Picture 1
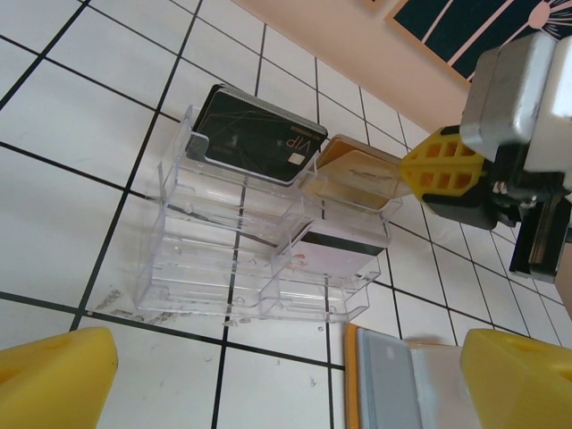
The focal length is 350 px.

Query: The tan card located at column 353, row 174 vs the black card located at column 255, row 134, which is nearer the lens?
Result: The black card.
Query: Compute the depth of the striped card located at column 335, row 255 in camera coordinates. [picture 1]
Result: 30.0 cm.
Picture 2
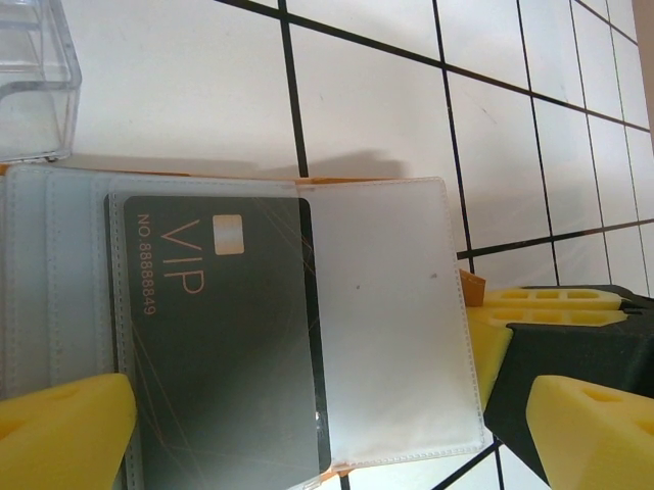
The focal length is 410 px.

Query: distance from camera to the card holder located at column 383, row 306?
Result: 13.3 cm.
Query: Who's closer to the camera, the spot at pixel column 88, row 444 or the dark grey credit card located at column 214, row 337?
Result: The spot at pixel column 88, row 444.
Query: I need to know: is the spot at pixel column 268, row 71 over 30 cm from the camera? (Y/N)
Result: N.
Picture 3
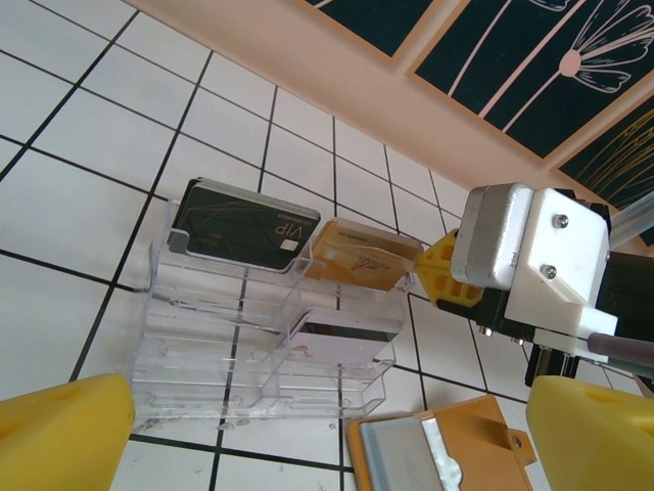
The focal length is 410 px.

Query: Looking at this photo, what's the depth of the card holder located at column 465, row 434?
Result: 36.1 cm.
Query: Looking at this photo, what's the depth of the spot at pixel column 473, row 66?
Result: 60.5 cm.
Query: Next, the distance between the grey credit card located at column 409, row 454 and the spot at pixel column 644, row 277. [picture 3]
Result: 23.3 cm.
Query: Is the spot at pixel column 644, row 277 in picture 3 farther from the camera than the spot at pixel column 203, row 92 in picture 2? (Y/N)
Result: Y.
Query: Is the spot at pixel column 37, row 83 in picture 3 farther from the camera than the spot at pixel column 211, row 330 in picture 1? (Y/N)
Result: Y.
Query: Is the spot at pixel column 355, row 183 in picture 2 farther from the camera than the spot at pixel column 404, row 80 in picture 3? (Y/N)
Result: N.
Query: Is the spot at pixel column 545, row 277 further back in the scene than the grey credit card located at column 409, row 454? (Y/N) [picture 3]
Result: N.
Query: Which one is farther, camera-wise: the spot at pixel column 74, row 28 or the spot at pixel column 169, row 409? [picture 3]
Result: The spot at pixel column 74, row 28.
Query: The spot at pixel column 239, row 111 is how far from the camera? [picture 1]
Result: 22.1 cm.
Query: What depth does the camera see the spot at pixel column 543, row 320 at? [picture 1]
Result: 59.0 cm.
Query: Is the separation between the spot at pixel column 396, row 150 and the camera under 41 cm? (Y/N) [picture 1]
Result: N.
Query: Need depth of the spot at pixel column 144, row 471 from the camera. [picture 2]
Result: 9.3 cm.
